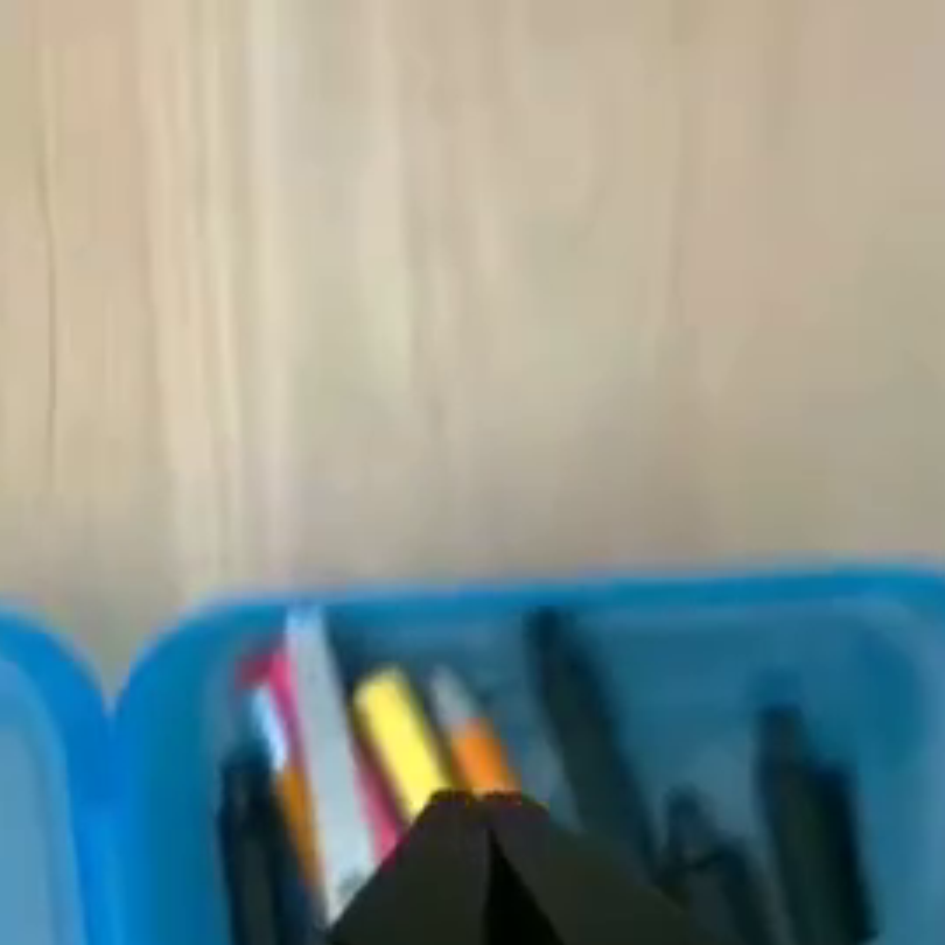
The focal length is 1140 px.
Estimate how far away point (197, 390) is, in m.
0.188
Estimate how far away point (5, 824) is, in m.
0.208
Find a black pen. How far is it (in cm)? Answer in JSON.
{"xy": [575, 705], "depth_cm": 17.6}
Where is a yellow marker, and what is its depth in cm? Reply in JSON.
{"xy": [390, 708], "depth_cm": 17.2}
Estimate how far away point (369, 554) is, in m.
0.187
